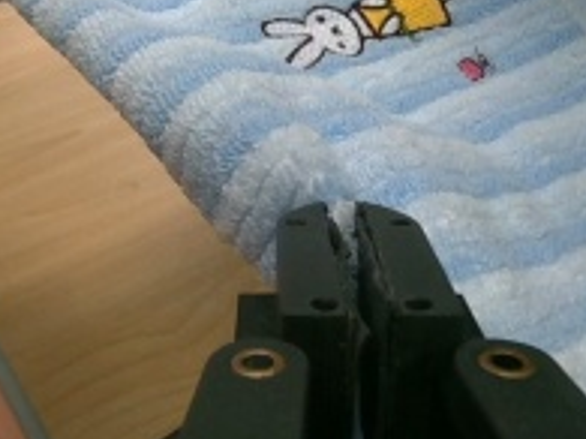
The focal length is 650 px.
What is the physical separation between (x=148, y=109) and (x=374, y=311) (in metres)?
0.079

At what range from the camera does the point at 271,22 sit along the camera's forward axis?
0.589ft

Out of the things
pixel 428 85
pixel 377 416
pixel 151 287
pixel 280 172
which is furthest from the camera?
pixel 151 287

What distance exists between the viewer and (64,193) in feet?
1.144

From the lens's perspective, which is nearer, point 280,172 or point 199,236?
point 280,172

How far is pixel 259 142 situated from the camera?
0.433ft

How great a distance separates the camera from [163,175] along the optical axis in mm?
365

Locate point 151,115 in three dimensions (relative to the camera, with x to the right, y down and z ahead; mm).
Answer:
(-31, -23, 143)

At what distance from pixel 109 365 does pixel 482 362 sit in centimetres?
23.2

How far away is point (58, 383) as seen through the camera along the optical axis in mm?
268

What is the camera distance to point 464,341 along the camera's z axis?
79 mm

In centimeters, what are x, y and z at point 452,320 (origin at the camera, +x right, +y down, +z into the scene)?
(1.9, 1.2, 7.8)

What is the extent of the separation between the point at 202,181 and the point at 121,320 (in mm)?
173

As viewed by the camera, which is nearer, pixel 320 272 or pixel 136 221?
pixel 320 272

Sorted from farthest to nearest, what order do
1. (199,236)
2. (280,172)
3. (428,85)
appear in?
1. (199,236)
2. (428,85)
3. (280,172)

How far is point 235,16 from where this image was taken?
0.179 meters

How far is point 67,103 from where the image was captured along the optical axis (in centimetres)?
40.9

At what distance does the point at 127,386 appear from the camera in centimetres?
26.9

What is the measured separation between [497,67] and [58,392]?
0.208m

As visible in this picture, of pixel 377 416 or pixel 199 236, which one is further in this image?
pixel 199 236

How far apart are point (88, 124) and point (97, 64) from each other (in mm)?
256

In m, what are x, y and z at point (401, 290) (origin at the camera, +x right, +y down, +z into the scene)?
(0.014, 0.009, 0.083)

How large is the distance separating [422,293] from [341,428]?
0.020m
